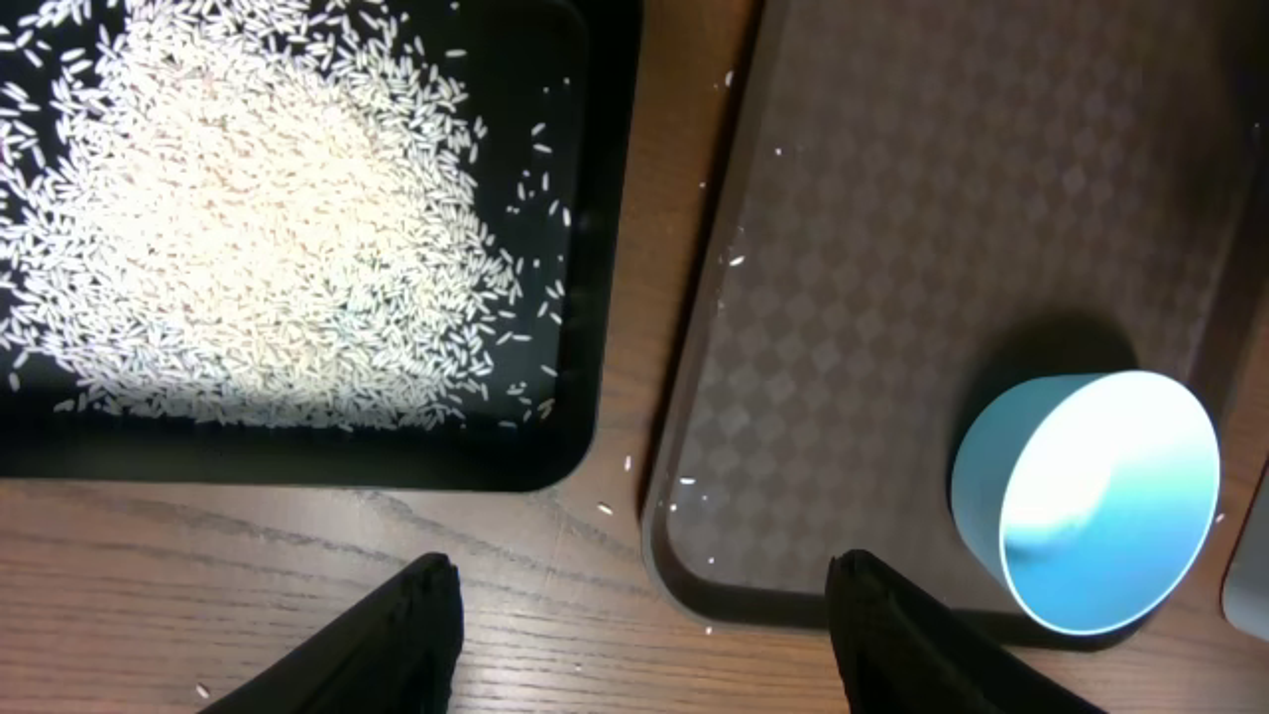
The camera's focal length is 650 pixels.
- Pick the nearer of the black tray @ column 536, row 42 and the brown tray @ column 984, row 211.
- The black tray.
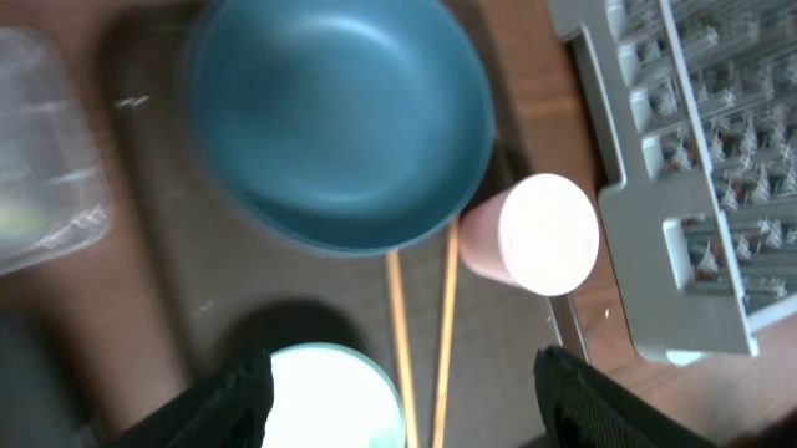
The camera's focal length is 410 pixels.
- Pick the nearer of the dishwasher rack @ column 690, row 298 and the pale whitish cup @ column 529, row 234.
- The pale whitish cup.
